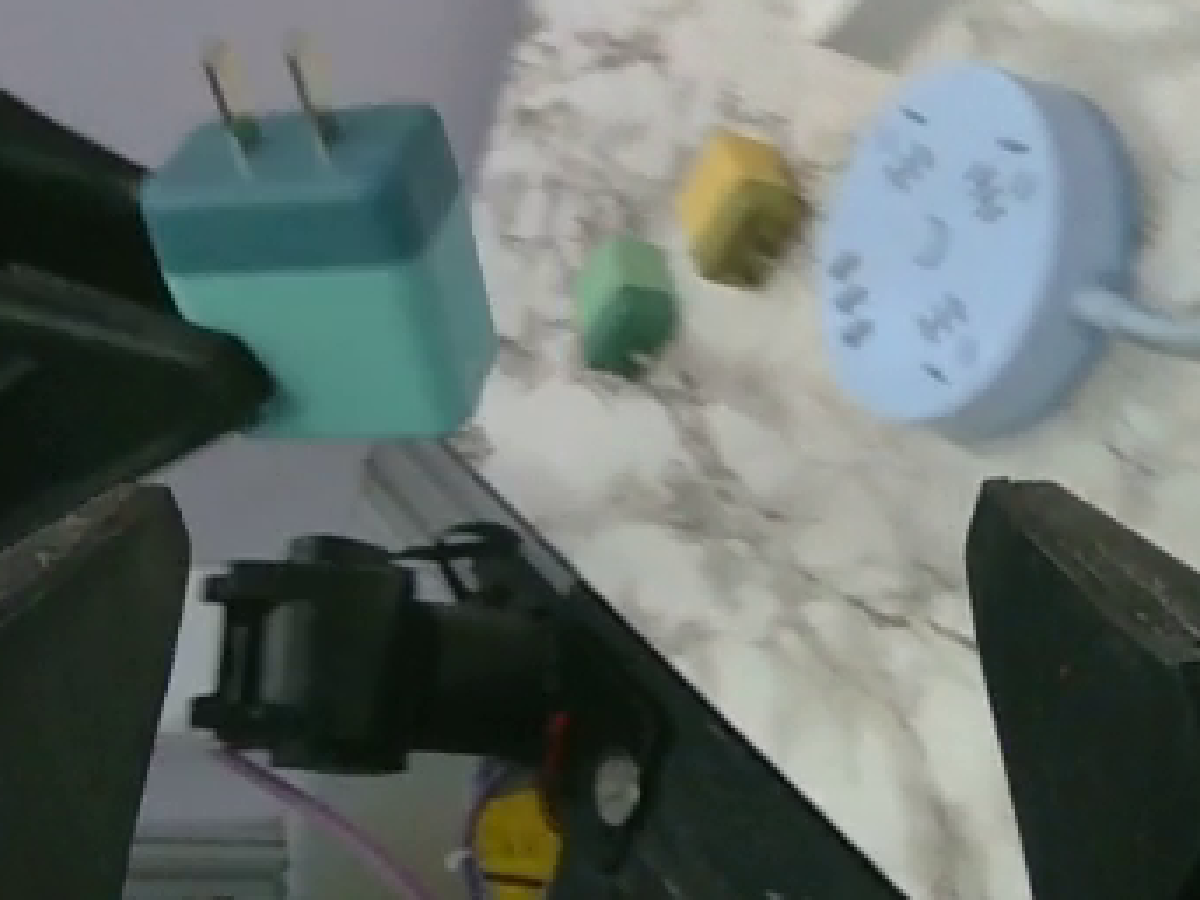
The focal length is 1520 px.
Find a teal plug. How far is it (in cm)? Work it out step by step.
Location: (306, 201)
Edges: (166, 276), (471, 215)
Span in the image = sqrt((471 - 166)**2 + (276 - 215)**2) = 311 px
True span ~ 4.4 cm
Distance from the camera = focal length * true span / span in the image = 1520 * 4.4 / 311 = 21.5 cm
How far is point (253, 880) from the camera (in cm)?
93.9
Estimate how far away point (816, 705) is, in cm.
50.1
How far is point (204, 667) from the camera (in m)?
0.576
